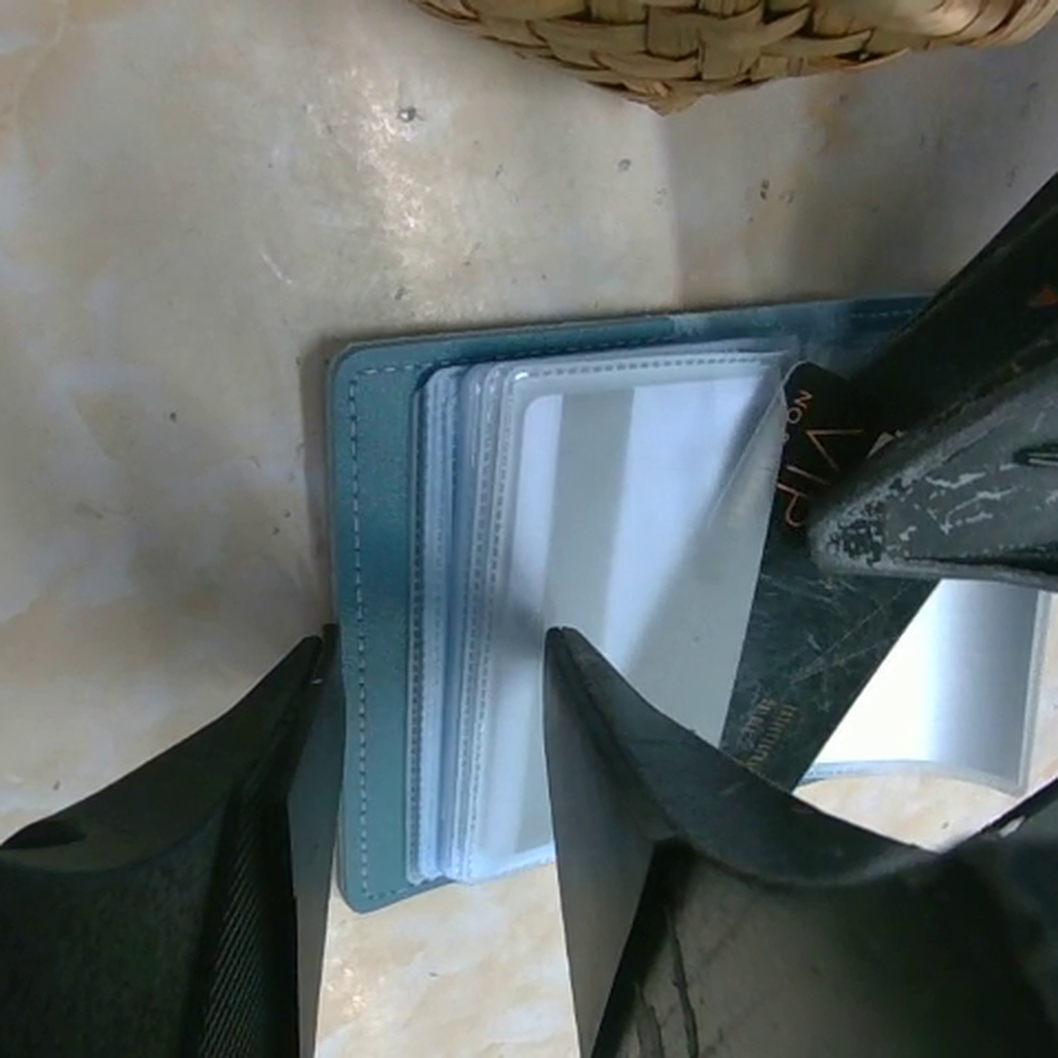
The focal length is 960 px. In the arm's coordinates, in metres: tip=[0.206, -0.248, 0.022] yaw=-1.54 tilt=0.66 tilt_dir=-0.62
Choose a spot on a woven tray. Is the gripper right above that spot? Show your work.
Woven tray: pixel (668, 54)
Where the gripper would land: (431, 642)
Error right in the image ≈ 0.013 m
Error up in the image ≈ 0.083 m
Image right, in the arm's axes = (cos(yaw), sin(yaw)) = (cos(-1.54), sin(-1.54)) = (0.031, -1.000)
Image up, in the arm's axes = (-sin(yaw), cos(yaw)) = (1.000, 0.031)
Move = error right × image right + error up × image up = 0.013 × (0.031, -1.000) + 0.083 × (1.000, 0.031) = (0.083, -0.010) m
Goal = tip + move = (0.206, -0.248) + (0.083, -0.010) = (0.289, -0.258) m
Distance to move = √(0.083² + (-0.010)²) = 0.084 m
Lined up (within 0.02 m)? 0.084 ≥ 0.02, so no
